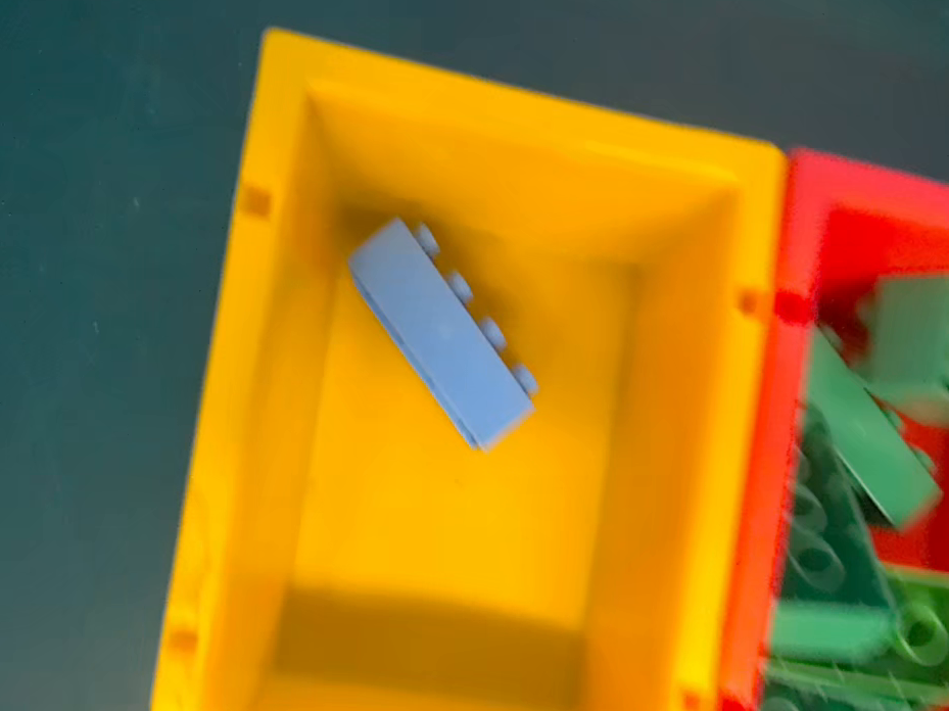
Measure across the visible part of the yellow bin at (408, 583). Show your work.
Actual span ≈ 12.1 cm
Opposite edges: (200, 410), (739, 500)
Apparent span = sqrt((739 - 200)^2 + (500 - 410)^2) = 546 px
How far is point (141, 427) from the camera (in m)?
0.22
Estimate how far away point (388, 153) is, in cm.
18.4
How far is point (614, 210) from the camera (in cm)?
19.6
